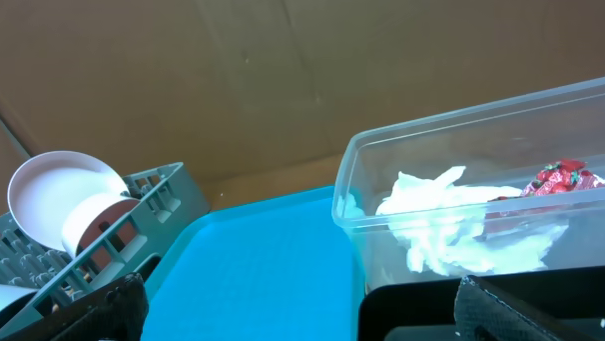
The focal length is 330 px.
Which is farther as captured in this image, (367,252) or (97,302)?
(367,252)

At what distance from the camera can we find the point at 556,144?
368mm

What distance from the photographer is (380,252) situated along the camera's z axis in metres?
0.283

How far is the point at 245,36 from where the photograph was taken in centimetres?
57.4

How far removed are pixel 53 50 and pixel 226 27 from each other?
0.420 metres

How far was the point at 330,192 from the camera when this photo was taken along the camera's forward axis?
49.8 centimetres

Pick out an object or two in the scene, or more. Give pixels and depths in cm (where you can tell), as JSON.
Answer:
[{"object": "clear tub", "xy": [352, 194]}, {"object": "red wrapper", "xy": [562, 179], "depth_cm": 32.6}, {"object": "teal serving tray", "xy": [263, 264], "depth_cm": 41.4}, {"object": "black tray", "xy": [432, 304], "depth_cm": 26.3}, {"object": "white napkin", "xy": [452, 220], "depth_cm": 23.3}]

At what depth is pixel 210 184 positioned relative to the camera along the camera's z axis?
29.29 inches

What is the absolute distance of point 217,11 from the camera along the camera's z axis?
564 millimetres

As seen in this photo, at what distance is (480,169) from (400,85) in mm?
219

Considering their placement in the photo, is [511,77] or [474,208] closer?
[474,208]

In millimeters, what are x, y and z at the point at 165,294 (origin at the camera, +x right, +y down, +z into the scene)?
(-183, 165, 428)

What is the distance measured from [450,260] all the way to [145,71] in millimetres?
652

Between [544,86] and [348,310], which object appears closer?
[348,310]

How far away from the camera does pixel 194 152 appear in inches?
28.79

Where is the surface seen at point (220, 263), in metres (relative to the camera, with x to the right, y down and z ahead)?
(-0.114, 0.129, 0.448)

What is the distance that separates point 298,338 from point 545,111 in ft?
1.147

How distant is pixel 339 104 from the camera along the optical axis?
1.960ft
